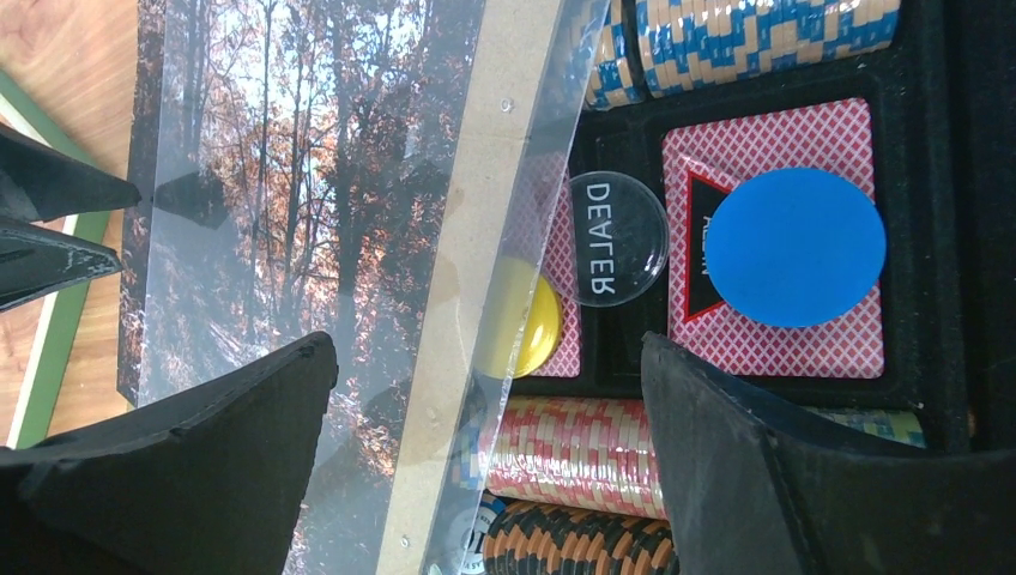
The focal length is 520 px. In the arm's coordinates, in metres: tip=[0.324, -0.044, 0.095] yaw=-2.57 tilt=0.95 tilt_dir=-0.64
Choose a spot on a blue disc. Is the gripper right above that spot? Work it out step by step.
Blue disc: at (794, 236)
Spot straight below the gripper: (551, 329)
Error right in the image ≈ 0.082 m
Error up in the image ≈ 0.032 m
Image right, in the arm's axes = (cos(yaw), sin(yaw)) = (cos(-2.57), sin(-2.57)) = (-0.841, -0.541)
Image up, in the arm's axes = (-sin(yaw), cos(yaw)) = (0.541, -0.841)
Move = error right · image right + error up · image up = 0.082 · (-0.841, -0.541) + 0.032 · (0.541, -0.841) = (-0.052, -0.071) m
Goal = tip + move = (0.324, -0.044) + (-0.052, -0.071) = (0.272, -0.115) m
Distance to move = √((-0.052)² + (-0.071)²) = 0.088 m
Lined up (within 0.02 m)? 0.088 ≥ 0.02, so no
